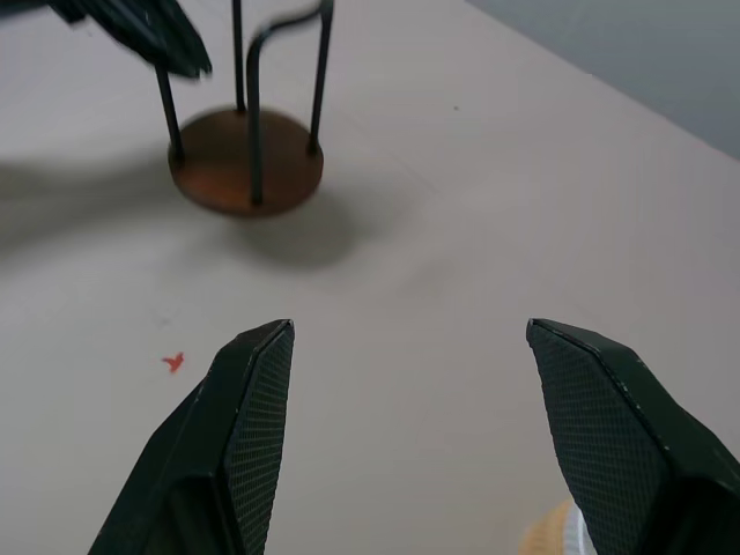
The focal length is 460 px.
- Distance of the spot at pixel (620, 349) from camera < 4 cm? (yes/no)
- No
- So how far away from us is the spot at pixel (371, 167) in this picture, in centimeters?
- Around 40.3 cm
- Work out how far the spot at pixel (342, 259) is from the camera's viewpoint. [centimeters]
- Around 33.8 cm
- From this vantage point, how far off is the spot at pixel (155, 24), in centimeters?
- Around 20.4 cm
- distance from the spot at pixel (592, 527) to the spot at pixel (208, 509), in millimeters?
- Around 62 mm
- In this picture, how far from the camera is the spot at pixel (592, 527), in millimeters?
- Around 76 mm
